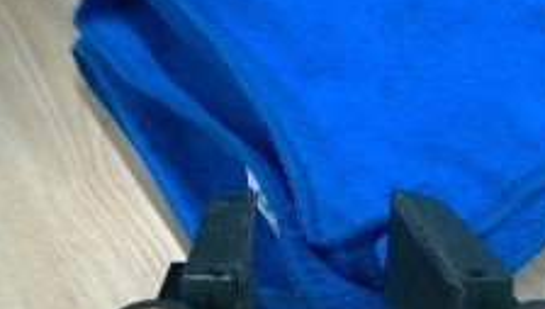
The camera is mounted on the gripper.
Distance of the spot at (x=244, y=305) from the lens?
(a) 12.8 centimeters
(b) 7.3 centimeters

b

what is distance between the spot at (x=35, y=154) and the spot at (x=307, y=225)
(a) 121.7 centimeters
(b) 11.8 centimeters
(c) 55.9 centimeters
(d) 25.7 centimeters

b

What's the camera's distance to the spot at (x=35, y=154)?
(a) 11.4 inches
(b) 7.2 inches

b

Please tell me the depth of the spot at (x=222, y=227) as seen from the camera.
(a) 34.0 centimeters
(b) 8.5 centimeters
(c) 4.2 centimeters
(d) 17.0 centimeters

b

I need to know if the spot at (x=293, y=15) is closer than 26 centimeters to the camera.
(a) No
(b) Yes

b

